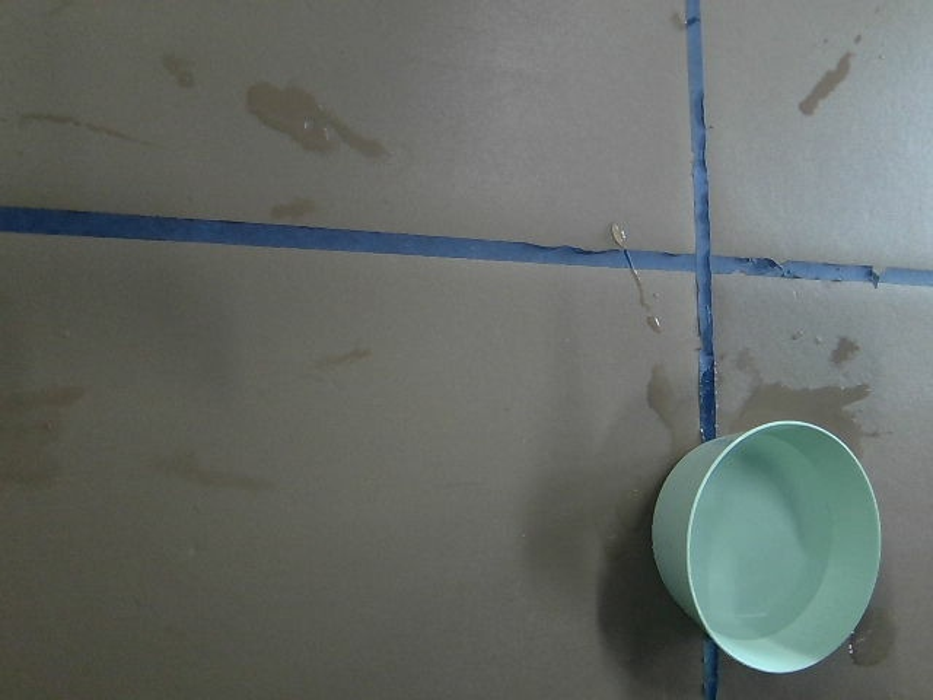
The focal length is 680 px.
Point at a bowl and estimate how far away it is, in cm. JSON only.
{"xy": [678, 528], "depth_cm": 31.8}
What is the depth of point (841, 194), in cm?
40.6
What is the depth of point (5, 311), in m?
0.262
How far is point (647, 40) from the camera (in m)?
0.366
